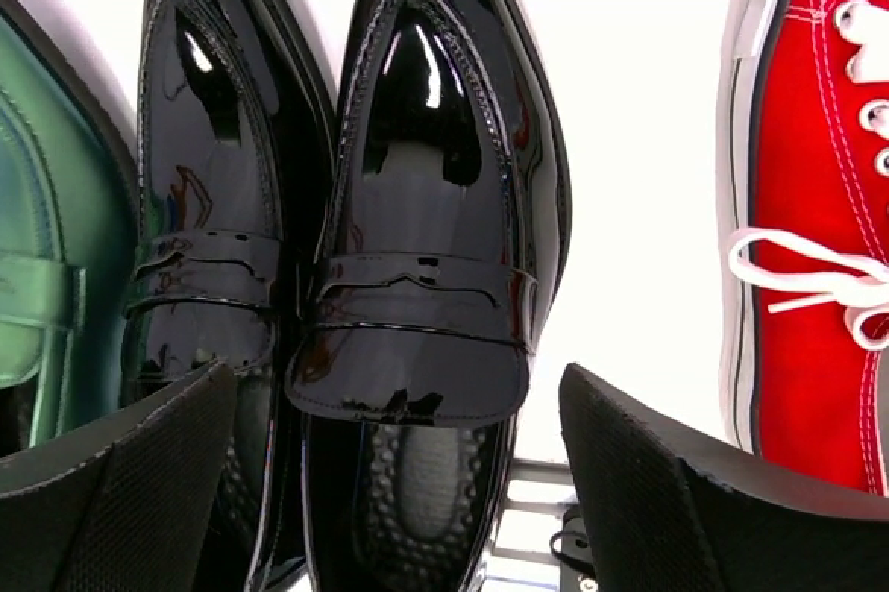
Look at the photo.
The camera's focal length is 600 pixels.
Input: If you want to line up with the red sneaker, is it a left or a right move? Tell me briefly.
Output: Hmm, right.
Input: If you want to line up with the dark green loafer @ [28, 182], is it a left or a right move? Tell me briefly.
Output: Hmm, left.
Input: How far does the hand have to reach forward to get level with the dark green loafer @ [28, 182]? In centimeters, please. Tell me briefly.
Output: Something like 13.4 centimetres.
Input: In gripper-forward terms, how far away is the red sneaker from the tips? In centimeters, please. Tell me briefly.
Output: Something like 9.4 centimetres.
